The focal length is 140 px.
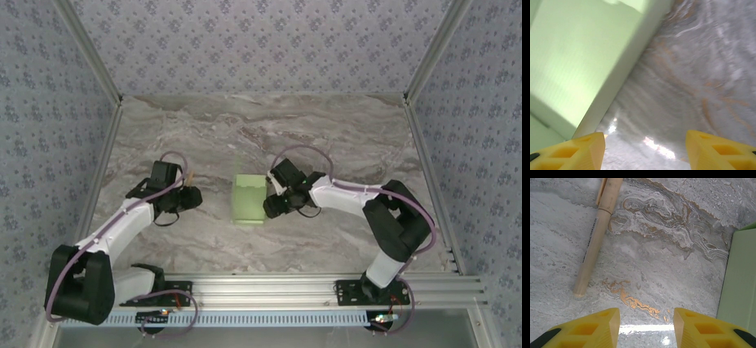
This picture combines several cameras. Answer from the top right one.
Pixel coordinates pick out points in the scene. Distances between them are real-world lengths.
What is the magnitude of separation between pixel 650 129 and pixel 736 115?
0.06 m

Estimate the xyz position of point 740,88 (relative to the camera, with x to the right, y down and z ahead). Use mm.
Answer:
(68, 2, 95)

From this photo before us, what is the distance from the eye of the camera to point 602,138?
9.0cm

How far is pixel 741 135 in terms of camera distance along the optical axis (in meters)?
0.10

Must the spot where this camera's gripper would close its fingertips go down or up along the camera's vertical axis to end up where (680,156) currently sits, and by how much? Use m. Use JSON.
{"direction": "down", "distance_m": 0.020}

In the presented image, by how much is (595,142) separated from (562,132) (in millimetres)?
67

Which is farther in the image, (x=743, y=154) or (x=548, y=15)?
(x=548, y=15)

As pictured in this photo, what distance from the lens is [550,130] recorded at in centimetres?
12.5

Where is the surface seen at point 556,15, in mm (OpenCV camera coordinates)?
(-75, -60, 118)

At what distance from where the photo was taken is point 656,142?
0.11 metres

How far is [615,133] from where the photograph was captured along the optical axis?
0.385ft

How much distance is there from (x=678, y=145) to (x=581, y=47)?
0.368 ft

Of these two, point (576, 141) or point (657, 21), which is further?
point (657, 21)

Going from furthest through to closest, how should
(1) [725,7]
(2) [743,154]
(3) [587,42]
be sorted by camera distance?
(3) [587,42]
(1) [725,7]
(2) [743,154]

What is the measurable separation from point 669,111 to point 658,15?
7.1cm

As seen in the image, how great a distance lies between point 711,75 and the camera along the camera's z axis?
0.10m

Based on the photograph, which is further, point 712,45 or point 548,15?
point 548,15

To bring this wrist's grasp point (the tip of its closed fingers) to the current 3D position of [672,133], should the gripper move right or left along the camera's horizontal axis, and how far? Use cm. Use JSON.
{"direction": "right", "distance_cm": 2.1}

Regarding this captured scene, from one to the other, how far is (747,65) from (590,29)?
0.12 m

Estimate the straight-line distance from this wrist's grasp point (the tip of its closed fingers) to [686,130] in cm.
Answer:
3.4

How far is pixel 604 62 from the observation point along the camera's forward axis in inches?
4.46

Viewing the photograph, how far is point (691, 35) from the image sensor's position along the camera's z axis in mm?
99

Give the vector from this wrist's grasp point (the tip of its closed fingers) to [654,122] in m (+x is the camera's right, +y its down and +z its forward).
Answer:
(0.008, -0.006, 0.016)

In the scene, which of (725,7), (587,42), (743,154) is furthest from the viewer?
(587,42)

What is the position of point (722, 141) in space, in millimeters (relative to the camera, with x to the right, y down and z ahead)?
(42, 30, 73)

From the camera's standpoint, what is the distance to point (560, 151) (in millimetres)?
70

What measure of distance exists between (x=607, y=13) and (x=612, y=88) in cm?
6.0
